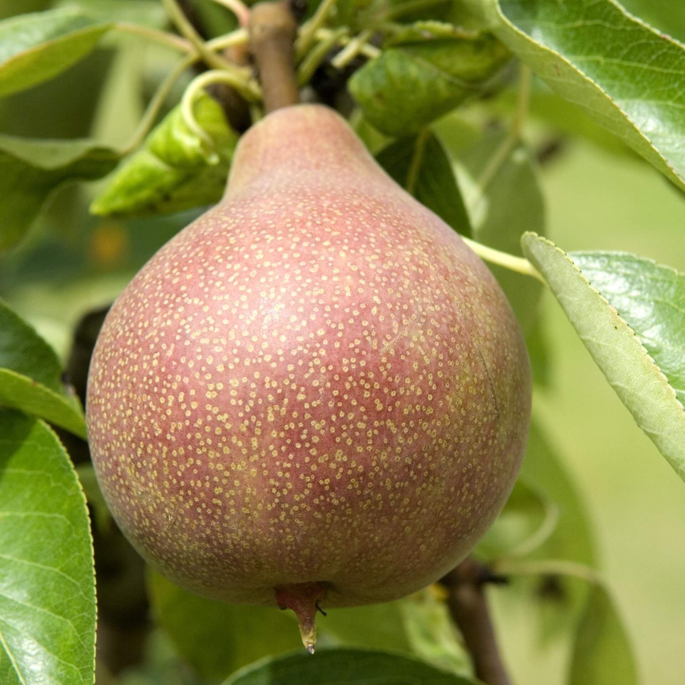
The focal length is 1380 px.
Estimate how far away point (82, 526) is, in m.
0.231
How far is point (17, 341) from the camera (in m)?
0.255
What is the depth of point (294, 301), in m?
0.209
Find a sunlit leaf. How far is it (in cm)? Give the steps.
Location: (425, 78)
Opposite edges: (360, 107), (500, 44)
Span in the image = sqrt((500 - 360)**2 + (107 - 44)**2) = 154 px
Physical span ~ 2.9 cm
Depth = focal length * physical span / span in the image = 1380 * 2.9 / 154 = 26.0 cm
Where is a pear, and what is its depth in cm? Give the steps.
Location: (309, 384)
Opposite edges: (305, 643), (338, 117)
Span in the image = sqrt((338 - 305)**2 + (643 - 117)**2) = 527 px
Physical span ~ 8.1 cm
Depth = focal length * physical span / span in the image = 1380 * 8.1 / 527 = 21.2 cm
